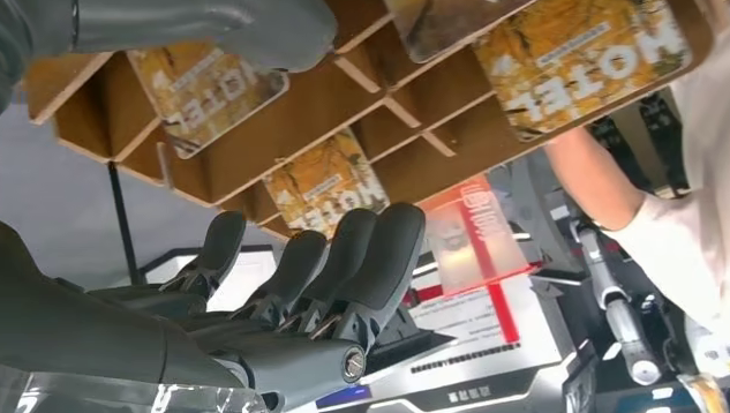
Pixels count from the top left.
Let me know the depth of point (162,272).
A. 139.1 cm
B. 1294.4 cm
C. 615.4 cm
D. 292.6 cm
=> D.
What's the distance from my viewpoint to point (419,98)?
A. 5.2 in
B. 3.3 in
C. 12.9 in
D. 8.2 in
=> D.
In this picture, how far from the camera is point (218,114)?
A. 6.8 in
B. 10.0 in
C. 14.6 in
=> A.
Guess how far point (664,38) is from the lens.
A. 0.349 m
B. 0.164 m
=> B.
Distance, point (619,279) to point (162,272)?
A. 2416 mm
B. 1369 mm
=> A.
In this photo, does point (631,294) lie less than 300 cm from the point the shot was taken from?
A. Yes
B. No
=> A.
